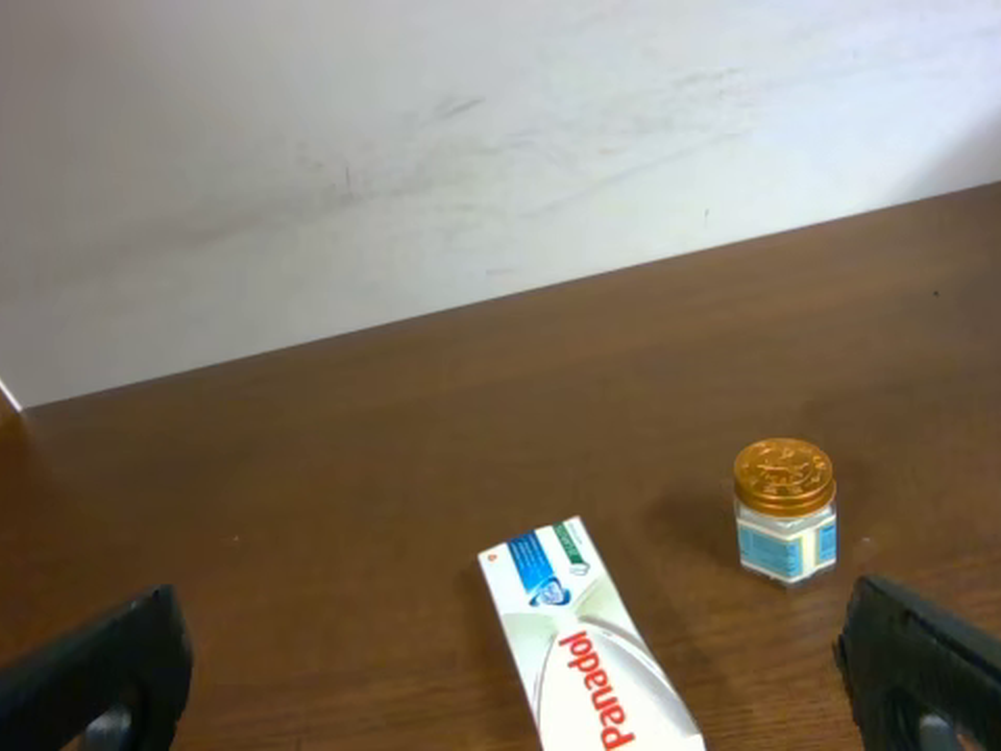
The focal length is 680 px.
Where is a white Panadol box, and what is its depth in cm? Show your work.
Position in the image: (605, 701)
Opposite edges: (521, 681), (636, 631)
Span in the image = sqrt((636 - 521)^2 + (681 - 631)^2) = 125 px
Physical span: about 4.7 cm
Distance = focal length * physical span / span in the image = 680 * 4.7 / 125 = 25.6 cm
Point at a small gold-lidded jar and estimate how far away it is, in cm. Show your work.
Position in the image: (780, 468)
Opposite edges: (785, 439), (785, 583)
Span in the image = 583 - 439 = 144 px
Physical span: about 6.1 cm
Distance = focal length * physical span / span in the image = 680 * 6.1 / 144 = 28.8 cm
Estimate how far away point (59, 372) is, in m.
0.680
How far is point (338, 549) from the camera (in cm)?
38.4
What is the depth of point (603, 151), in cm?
57.7
